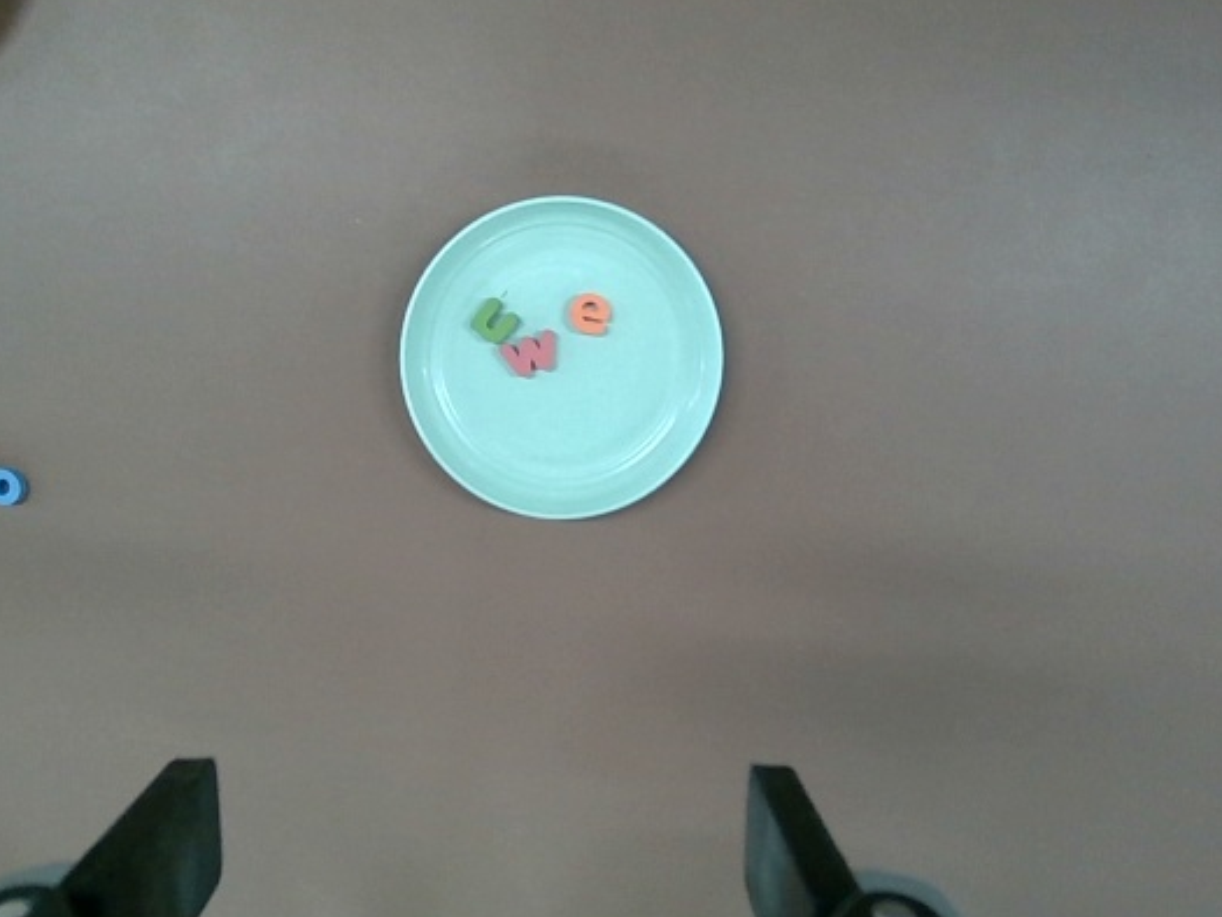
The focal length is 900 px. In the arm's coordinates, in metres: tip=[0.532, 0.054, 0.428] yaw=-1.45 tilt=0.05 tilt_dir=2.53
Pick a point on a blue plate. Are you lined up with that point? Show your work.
Blue plate: pixel (573, 441)
Spot straight below the gripper: (551, 446)
Gap right in the image: about 0.015 m
Gap up in the image: about 0.003 m
Image right, in the arm's axes = (cos(yaw), sin(yaw)) = (cos(-1.45), sin(-1.45)) = (0.121, -0.993)
Image up, in the arm's axes = (-sin(yaw), cos(yaw)) = (0.993, 0.121)
Move = gap right * image right + gap up * image up = 0.015 * (0.121, -0.993) + 0.003 * (0.993, 0.121) = (0.005, -0.015) m
Target = tip + move = (0.532, 0.054) + (0.005, -0.015) = (0.537, 0.039) m
Distance to move = sqrt(0.005^2 + (-0.015)^2) = 0.016 m
Lined up (within 0.02 m)? 0.016 < 0.02, so yes
